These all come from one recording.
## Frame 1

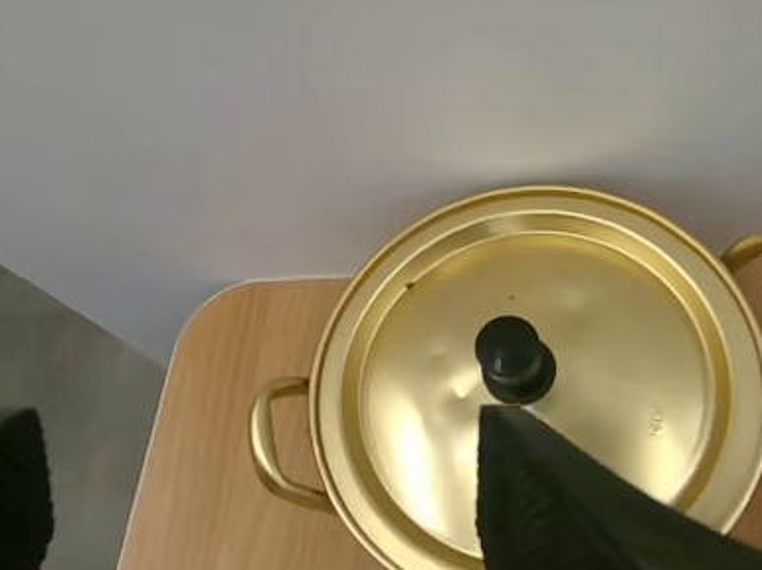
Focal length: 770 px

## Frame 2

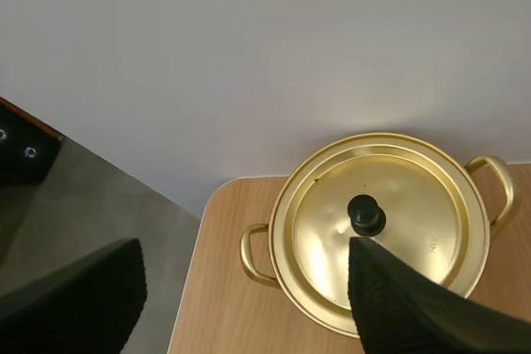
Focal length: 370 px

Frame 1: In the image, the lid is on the right.
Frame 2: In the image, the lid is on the right.
